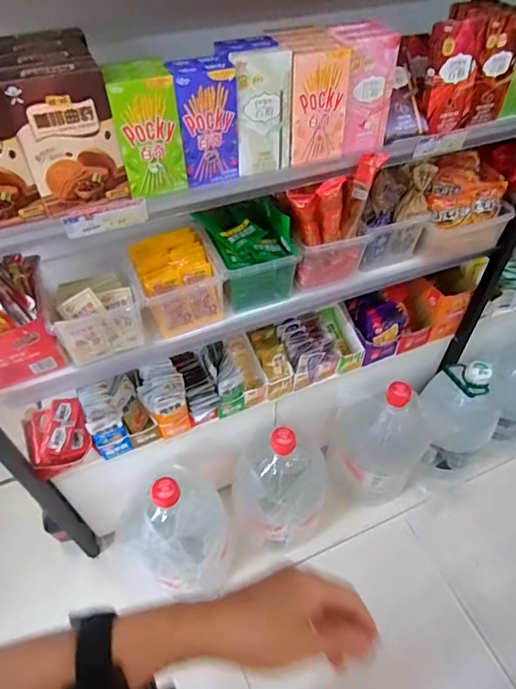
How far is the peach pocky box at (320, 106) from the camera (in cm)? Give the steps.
Opposite edges: (322, 49), (319, 162)
True span ~ 16.5 cm
Span in pixels = sqrt((322 - 319)**2 + (162 - 49)**2) = 113 px
Focal length ~ 450 px
Depth = focal length * true span / span in pixels = 450 * 16.5 / 113 = 65.7 cm
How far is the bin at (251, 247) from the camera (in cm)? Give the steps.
Opposite edges: (237, 202), (264, 305)
True span ~ 21.5 cm
Span in pixels = sqrt((264 - 237)**2 + (305 - 202)**2) = 106 px
Depth = focal length * true span / span in pixels = 450 * 21.5 / 106 = 91.3 cm
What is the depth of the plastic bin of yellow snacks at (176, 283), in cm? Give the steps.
Opposite edges: (161, 233), (197, 329)
True span ~ 20.3 cm
Span in pixels = sqrt((197 - 161)**2 + (329 - 233)**2) = 103 px
Depth = focal length * true span / span in pixels = 450 * 20.3 / 103 = 88.7 cm
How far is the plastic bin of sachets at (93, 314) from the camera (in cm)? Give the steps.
Opposite edges: (53, 330), (138, 302)
True span ~ 16.6 cm
Span in pixels = sqrt((138 - 53)**2 + (330 - 302)**2) = 89 px
Depth = focal length * true span / span in pixels = 450 * 16.6 / 89 = 83.9 cm
